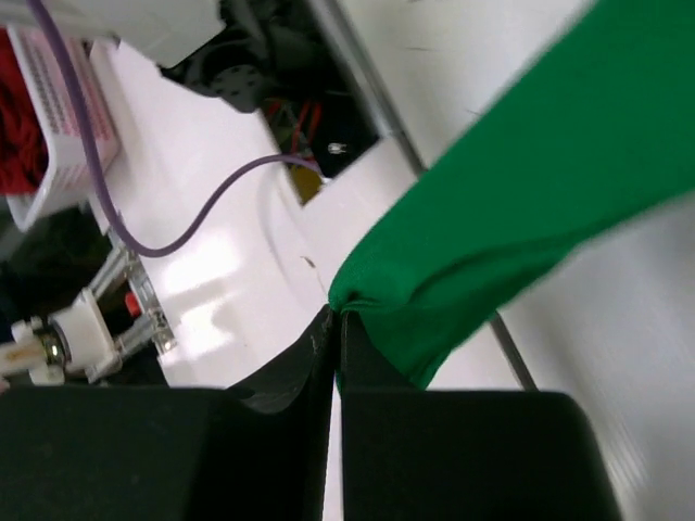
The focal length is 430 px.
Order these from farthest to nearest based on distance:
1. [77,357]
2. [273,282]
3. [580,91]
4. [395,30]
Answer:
[77,357] > [273,282] > [395,30] > [580,91]

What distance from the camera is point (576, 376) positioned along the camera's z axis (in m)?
0.306

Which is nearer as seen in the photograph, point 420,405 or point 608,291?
point 420,405

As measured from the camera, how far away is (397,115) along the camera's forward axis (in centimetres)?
35.1

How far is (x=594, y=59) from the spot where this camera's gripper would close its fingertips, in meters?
0.179

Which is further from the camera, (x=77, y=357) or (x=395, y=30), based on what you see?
(x=77, y=357)

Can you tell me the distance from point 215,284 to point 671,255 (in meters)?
0.492

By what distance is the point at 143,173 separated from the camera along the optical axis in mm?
615

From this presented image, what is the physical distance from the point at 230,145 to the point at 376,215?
21.0cm

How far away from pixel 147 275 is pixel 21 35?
0.361 meters

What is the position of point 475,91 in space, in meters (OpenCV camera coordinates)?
(0.085, -0.119, 0.305)

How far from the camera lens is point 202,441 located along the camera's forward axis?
0.034m

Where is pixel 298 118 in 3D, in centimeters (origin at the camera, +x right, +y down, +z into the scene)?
(-5.6, -13.0, 40.0)

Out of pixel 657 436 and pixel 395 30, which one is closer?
pixel 657 436

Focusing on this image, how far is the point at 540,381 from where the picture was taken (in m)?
0.325

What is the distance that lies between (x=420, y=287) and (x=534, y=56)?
20.5cm

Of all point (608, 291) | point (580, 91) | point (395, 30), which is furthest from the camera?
point (395, 30)

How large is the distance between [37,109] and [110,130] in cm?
9.7

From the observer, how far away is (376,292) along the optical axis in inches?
5.91

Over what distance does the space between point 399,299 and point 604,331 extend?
0.679 ft

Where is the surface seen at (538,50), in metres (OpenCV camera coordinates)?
(0.118, -0.135, 0.275)

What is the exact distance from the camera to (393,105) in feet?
1.148

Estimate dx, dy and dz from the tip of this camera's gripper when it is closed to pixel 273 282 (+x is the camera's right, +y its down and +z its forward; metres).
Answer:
(-0.091, 0.010, 0.340)

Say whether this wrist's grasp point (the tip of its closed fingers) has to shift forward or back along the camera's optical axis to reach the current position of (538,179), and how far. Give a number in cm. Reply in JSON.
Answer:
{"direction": "forward", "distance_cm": 5.9}

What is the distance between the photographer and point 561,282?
0.298 meters

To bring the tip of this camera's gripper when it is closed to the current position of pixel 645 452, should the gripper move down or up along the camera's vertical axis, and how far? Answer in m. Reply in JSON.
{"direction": "down", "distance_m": 0.115}

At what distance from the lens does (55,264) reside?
215.5cm
